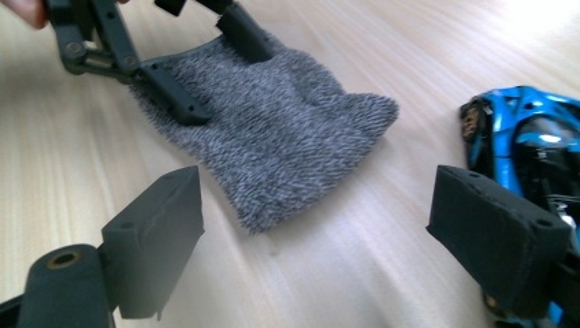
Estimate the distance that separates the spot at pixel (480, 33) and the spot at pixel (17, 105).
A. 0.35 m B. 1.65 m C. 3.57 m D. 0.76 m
A. 0.35 m
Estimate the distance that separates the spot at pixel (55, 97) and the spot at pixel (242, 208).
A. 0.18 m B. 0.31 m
A. 0.18 m
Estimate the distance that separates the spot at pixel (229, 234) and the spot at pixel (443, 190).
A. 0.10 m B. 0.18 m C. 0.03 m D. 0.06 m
A. 0.10 m
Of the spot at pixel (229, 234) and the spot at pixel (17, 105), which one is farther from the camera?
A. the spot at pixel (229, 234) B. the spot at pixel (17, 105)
B. the spot at pixel (17, 105)
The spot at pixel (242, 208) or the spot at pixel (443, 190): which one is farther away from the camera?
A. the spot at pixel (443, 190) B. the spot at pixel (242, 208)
B. the spot at pixel (242, 208)
